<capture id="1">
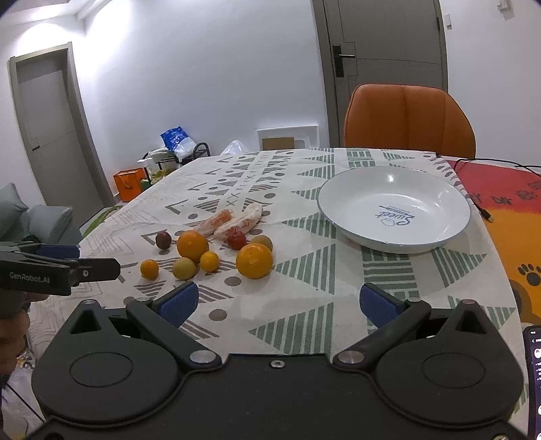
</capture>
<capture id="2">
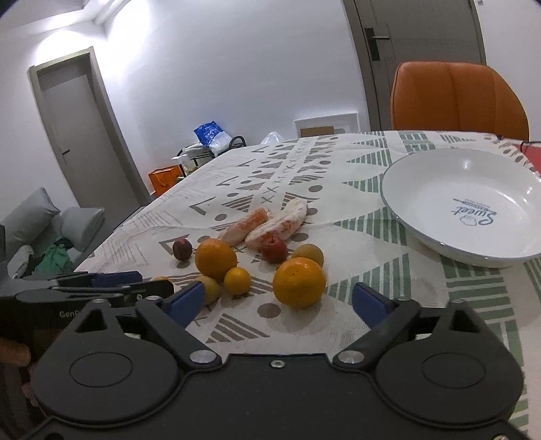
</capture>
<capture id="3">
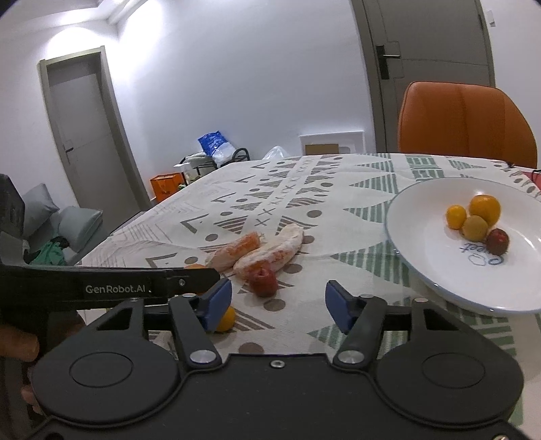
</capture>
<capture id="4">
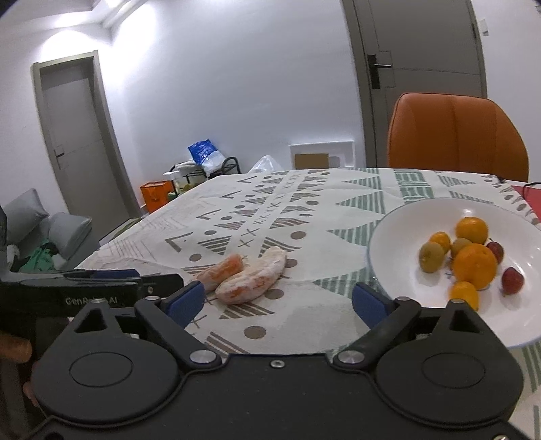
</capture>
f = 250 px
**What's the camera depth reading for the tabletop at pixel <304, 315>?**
About 20.2 cm.

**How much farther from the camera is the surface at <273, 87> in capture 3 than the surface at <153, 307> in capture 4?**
155.0 cm.

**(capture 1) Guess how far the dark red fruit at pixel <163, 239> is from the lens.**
About 33.6 cm.

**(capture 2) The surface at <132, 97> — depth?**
About 210.4 cm.

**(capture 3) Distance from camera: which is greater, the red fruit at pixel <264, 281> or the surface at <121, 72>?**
The surface at <121, 72>.

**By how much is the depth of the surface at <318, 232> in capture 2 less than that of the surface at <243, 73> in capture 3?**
139.3 cm.

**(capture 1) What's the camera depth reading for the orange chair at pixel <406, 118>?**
About 73.8 cm.

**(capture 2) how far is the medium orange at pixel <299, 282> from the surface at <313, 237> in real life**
About 8.7 cm.

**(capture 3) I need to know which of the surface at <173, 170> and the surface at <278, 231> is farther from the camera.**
The surface at <173, 170>.

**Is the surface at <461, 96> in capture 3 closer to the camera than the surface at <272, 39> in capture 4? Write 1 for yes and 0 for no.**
1

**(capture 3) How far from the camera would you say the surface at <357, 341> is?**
About 6.3 cm.

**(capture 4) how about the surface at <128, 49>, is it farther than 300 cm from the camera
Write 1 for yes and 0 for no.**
0

